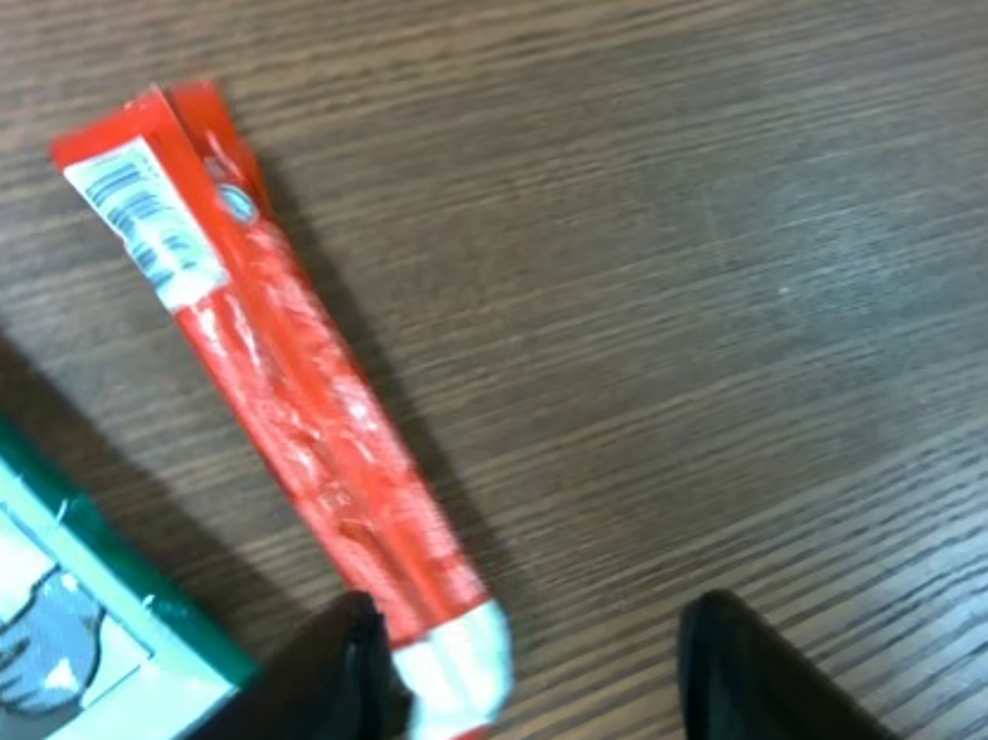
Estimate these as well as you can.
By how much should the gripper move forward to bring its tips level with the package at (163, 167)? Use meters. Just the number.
0.078

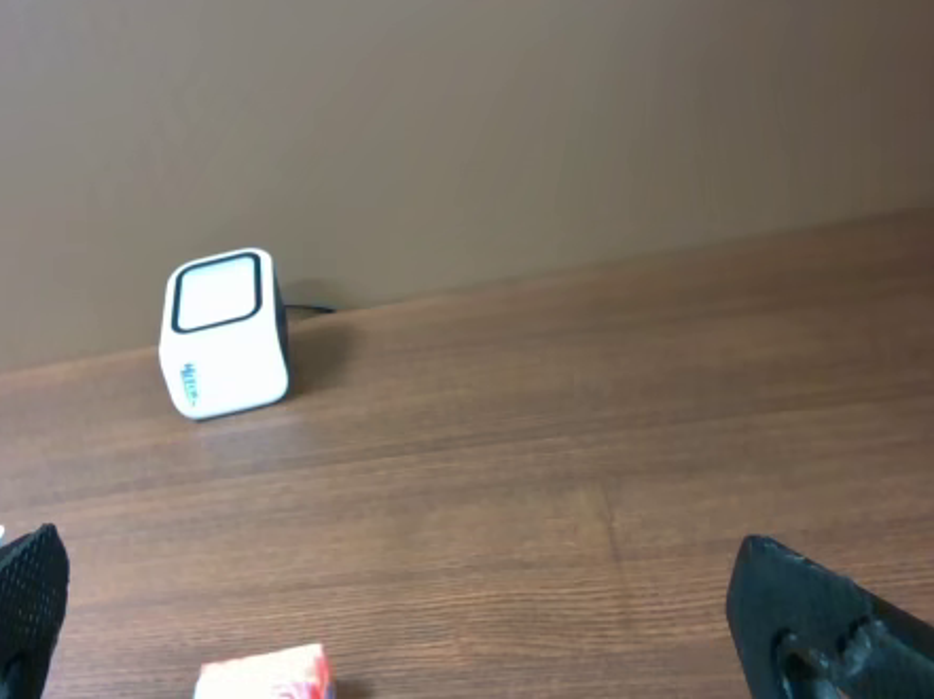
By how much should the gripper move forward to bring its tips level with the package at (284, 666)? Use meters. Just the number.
0.119

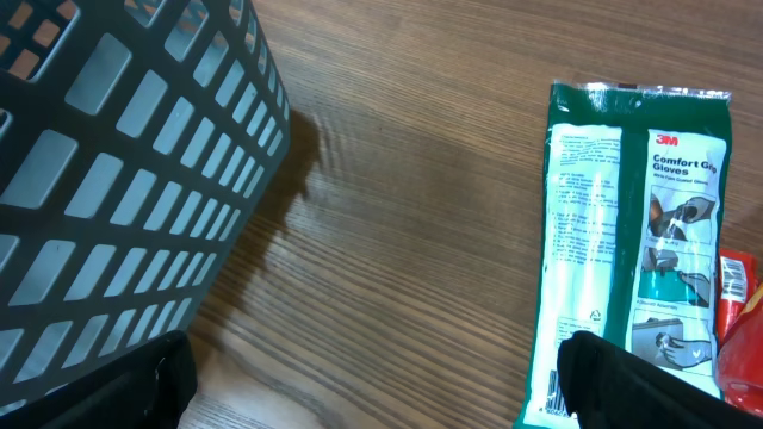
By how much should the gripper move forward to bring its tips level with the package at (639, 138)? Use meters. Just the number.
0.230

